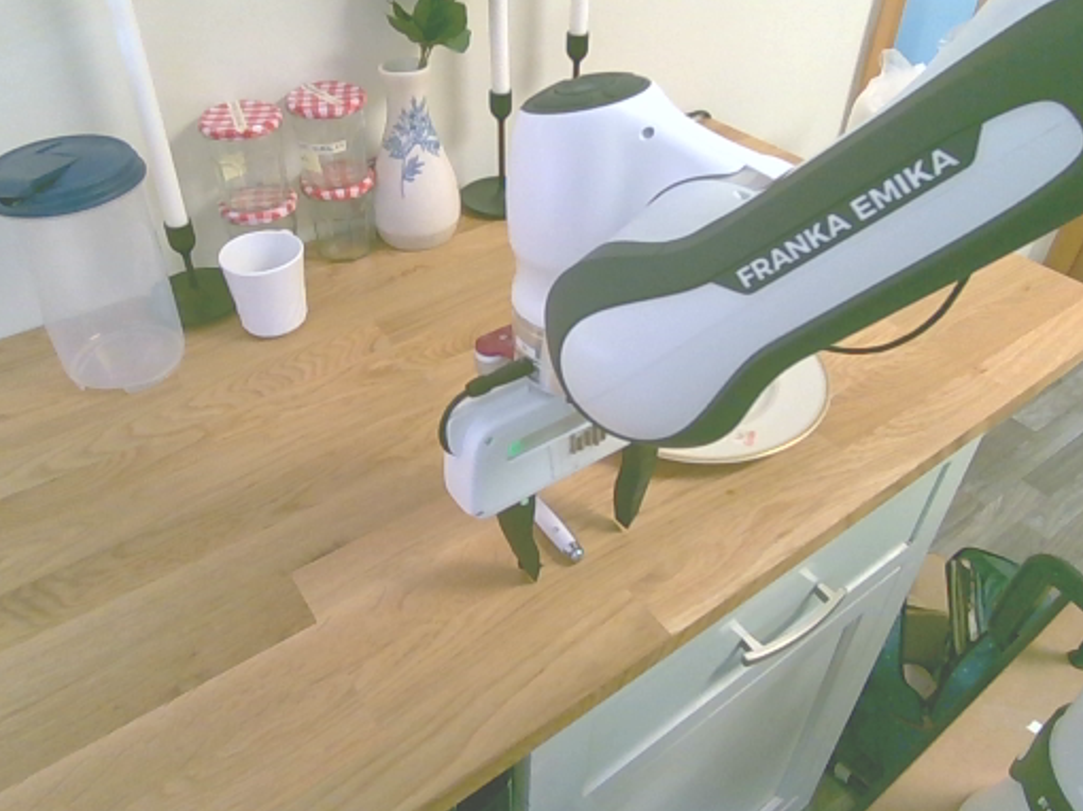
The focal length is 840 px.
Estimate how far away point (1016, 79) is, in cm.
25.3
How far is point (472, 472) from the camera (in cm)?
50.1
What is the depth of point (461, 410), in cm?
49.2
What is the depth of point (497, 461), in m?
0.508
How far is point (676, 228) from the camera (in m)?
0.363
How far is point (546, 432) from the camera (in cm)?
52.4
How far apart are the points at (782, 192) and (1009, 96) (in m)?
0.075
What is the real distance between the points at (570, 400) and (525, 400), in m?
0.030
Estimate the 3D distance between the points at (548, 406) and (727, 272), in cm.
21.1
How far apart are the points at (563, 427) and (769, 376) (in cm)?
21.5
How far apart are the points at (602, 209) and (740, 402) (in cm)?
13.5
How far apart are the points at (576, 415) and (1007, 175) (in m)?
0.306
